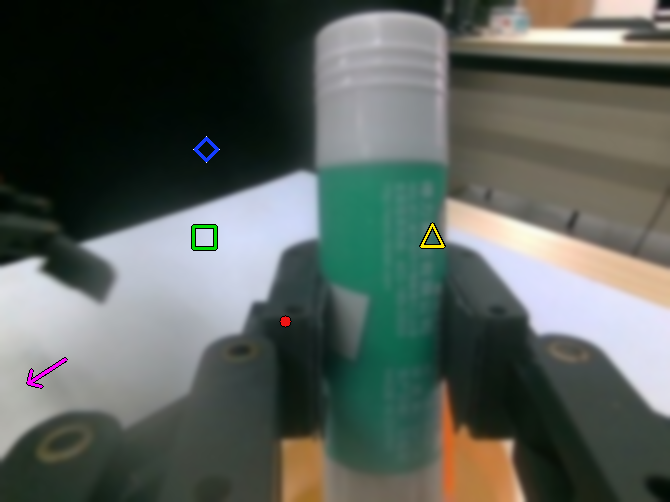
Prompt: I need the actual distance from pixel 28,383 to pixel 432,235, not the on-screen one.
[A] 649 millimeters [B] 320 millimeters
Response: B

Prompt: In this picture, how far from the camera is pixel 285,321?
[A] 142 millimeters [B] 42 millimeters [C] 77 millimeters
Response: C

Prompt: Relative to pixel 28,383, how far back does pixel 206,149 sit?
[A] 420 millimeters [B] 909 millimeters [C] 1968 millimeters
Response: A

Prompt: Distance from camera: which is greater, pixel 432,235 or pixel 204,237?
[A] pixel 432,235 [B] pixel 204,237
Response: B

